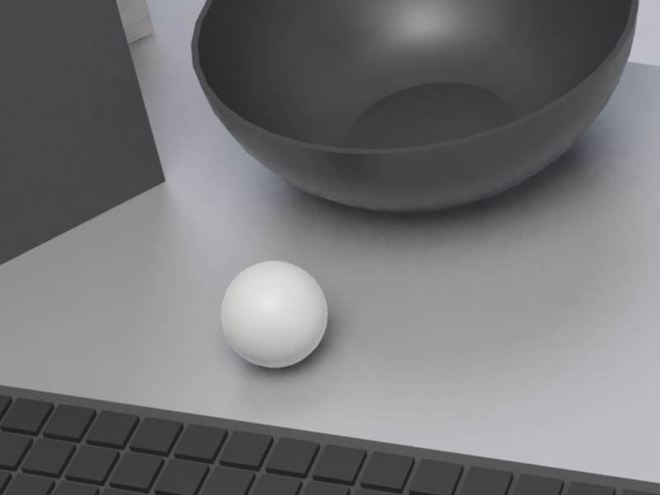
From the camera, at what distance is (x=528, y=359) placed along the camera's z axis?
803 millimetres

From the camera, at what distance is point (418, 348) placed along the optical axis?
2.683 ft

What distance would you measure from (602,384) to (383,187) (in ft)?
0.393

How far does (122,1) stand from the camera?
3.290 feet

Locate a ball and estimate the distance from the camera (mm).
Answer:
(274, 313), 794 mm

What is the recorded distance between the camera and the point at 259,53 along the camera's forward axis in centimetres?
93.1

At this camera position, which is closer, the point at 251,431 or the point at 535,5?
the point at 251,431

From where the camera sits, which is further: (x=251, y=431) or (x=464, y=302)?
(x=464, y=302)

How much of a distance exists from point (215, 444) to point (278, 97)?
21.3 cm

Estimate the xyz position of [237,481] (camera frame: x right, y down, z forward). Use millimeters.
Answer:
(-35, 87, 755)

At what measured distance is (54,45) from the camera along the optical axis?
0.860m

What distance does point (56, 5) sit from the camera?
85.0cm

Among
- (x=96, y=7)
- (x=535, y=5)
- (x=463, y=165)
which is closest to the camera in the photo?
(x=463, y=165)

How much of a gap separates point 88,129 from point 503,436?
0.243 metres

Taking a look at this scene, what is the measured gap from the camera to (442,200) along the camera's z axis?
2.741 feet

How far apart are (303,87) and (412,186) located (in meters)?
0.137

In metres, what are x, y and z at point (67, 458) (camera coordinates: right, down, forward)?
(-0.101, 0.081, 0.779)

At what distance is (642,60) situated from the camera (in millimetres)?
2509
